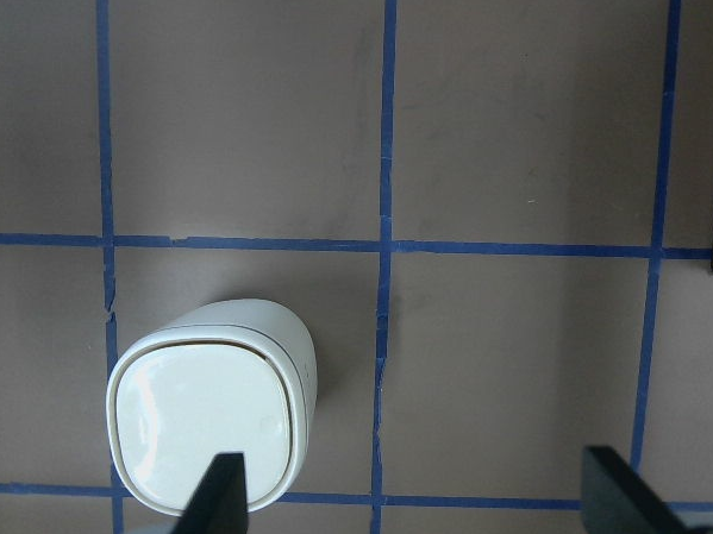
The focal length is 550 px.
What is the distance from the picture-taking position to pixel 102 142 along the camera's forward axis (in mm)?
475

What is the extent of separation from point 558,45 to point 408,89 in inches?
5.09

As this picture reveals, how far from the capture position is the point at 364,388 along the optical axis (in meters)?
0.500

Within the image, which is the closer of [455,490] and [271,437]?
[271,437]

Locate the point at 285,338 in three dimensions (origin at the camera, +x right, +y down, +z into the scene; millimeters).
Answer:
(-51, 51, 399)

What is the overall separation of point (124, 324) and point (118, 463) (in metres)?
0.157

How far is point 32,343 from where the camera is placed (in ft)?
1.663

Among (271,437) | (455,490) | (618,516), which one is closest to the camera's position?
(618,516)

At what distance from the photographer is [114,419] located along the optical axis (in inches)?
14.63

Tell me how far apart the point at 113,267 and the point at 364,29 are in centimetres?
29.9

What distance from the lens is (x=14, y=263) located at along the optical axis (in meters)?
0.495

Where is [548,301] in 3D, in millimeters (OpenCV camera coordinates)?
(169, 30, 481)

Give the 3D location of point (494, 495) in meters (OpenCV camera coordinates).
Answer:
(0.128, 0.212, 0.510)

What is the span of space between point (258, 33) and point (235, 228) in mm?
165

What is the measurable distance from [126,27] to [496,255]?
1.205ft

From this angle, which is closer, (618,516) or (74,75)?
(618,516)

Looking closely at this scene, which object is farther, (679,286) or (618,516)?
(679,286)

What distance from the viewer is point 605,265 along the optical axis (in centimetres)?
47.4

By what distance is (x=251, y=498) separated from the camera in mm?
373

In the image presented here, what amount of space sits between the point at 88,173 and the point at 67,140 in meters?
0.032

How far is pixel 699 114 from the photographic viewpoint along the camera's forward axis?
451mm

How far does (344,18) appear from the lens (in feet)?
1.486

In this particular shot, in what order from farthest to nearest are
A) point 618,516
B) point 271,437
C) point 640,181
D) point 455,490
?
1. point 455,490
2. point 640,181
3. point 271,437
4. point 618,516
